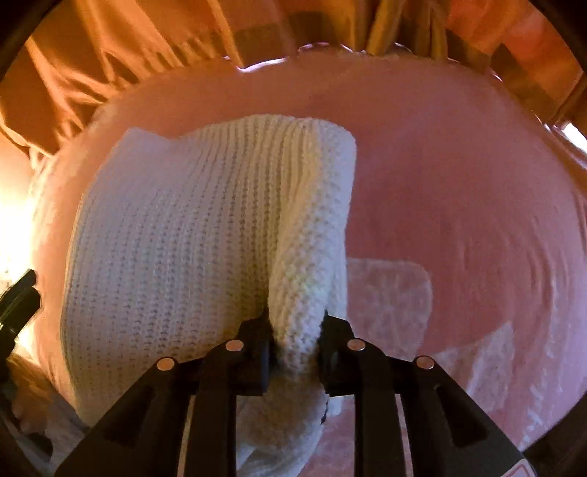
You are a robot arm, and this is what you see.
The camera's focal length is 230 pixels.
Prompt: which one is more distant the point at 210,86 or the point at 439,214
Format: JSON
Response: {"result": "point at 210,86"}

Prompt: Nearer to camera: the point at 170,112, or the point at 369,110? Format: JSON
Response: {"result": "point at 369,110"}

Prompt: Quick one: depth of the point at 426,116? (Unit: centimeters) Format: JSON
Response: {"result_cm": 19.5}

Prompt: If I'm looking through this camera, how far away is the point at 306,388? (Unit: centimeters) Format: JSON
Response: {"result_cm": 8.2}

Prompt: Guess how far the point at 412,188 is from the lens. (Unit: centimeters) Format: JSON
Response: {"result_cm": 16.0}

